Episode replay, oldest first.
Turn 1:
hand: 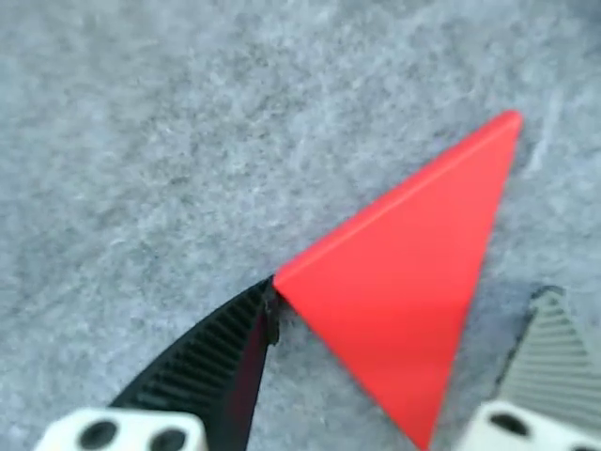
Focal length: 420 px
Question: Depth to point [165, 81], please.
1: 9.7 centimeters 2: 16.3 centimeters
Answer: 1

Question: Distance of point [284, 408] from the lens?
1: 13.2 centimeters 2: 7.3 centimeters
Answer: 1

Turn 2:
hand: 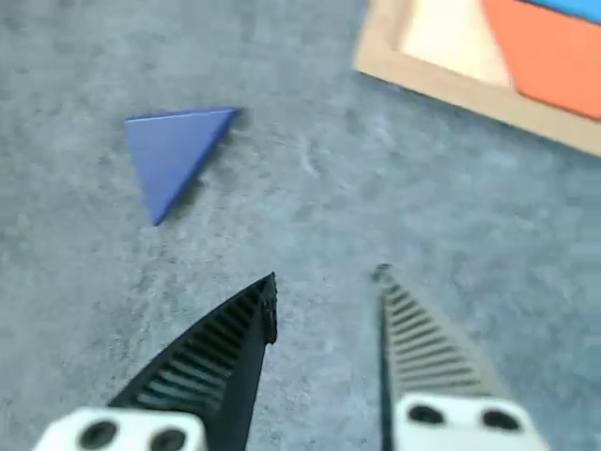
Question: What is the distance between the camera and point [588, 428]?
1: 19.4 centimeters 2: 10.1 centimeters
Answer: 1

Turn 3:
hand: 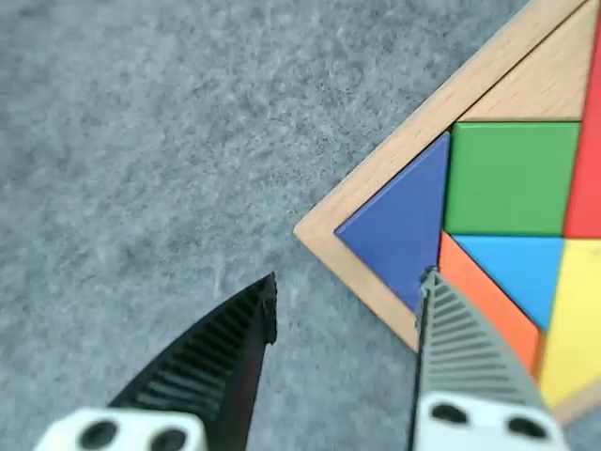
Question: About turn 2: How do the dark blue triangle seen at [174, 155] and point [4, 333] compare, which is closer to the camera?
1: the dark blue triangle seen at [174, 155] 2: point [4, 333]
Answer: 1

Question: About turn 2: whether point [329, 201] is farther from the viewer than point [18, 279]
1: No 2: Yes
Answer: 1

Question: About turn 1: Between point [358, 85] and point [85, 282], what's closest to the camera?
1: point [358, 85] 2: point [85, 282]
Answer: 1

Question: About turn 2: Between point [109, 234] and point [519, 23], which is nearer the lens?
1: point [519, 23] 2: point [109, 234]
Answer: 1

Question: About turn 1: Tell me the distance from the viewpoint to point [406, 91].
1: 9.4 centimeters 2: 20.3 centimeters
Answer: 1

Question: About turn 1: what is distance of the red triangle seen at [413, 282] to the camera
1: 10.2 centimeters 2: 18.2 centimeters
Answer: 1

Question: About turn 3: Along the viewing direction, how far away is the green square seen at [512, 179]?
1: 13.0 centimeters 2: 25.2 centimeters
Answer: 1

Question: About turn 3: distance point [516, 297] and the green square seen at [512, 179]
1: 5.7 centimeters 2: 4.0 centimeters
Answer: 2

